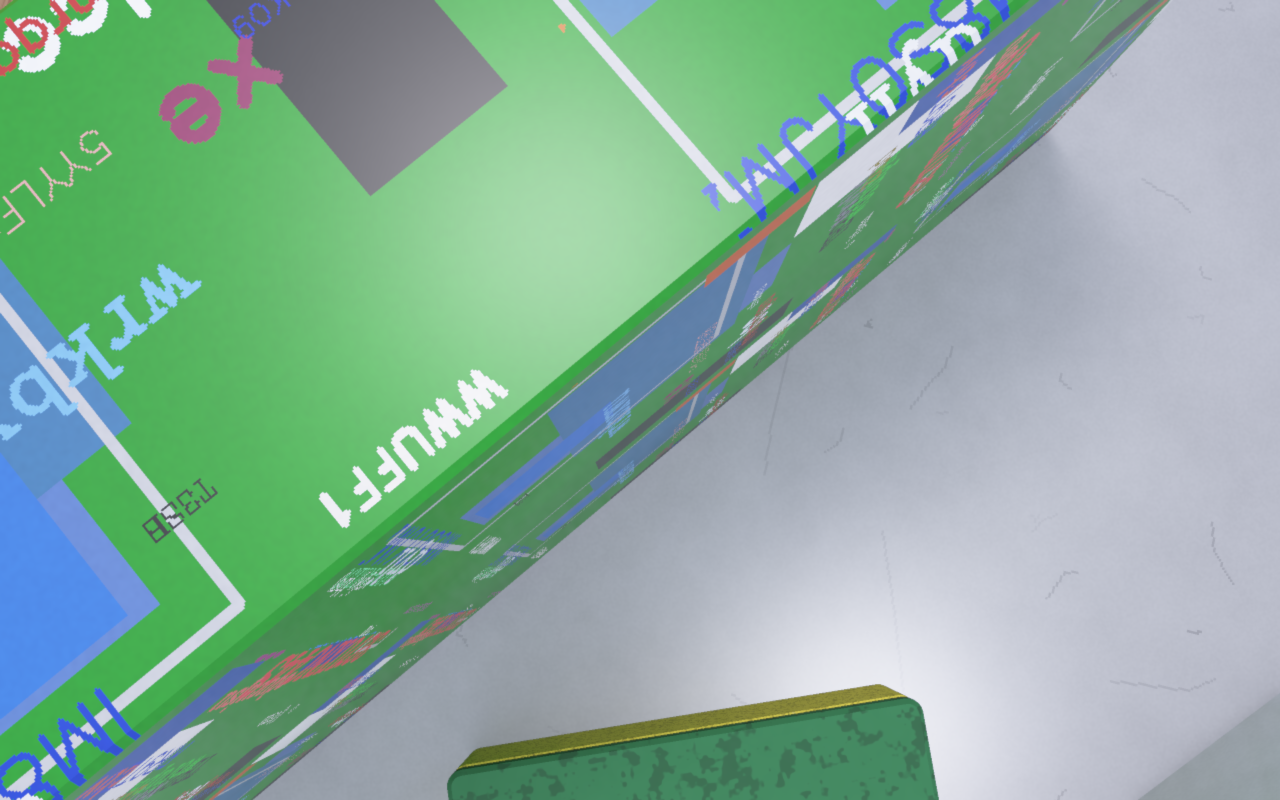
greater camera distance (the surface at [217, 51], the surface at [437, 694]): The surface at [437, 694].
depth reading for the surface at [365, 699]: 283 mm.
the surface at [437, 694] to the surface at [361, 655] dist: 114 mm.
